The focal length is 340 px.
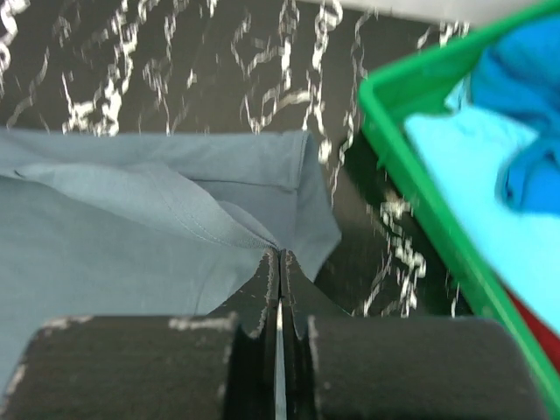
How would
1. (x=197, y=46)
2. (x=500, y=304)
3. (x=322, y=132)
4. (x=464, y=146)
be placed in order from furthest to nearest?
1. (x=197, y=46)
2. (x=322, y=132)
3. (x=464, y=146)
4. (x=500, y=304)

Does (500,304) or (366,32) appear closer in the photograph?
(500,304)

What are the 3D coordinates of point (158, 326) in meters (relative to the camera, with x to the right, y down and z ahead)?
(-0.012, 0.011, 0.034)

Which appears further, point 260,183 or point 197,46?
point 197,46

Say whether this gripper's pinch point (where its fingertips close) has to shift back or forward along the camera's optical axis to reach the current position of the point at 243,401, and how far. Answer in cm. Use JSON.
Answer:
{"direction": "back", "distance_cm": 10.1}

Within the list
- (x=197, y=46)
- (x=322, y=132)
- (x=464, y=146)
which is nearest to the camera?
(x=464, y=146)

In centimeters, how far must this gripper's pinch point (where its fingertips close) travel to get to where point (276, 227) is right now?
15.0

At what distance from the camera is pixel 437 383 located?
3.0cm

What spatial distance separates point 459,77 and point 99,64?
37.6cm

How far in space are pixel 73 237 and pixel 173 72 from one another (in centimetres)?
19.4

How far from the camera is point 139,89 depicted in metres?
0.353

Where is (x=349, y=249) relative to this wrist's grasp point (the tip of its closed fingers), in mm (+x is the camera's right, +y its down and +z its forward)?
(62, 13, 163)

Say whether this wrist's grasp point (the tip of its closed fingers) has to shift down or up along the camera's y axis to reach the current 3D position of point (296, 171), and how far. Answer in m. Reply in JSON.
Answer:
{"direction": "up", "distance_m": 0.057}

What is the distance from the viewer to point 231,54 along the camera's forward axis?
0.366 metres

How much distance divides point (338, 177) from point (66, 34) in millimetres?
335

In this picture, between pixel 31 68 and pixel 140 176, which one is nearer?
pixel 140 176

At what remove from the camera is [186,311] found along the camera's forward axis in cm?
29.3

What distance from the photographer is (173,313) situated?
0.293 m

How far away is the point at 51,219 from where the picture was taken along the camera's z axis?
1.025 ft

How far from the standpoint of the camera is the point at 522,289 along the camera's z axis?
0.830 feet

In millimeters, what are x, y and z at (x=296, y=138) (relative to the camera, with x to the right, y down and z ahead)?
(12, -72, 331)

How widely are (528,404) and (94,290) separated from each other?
0.332m

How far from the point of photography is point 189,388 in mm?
30

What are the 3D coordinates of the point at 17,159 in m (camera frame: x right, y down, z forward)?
(-0.240, -0.049, 0.306)

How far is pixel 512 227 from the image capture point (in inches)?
10.28

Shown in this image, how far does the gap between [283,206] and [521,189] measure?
0.618 feet

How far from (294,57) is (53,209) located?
282 millimetres
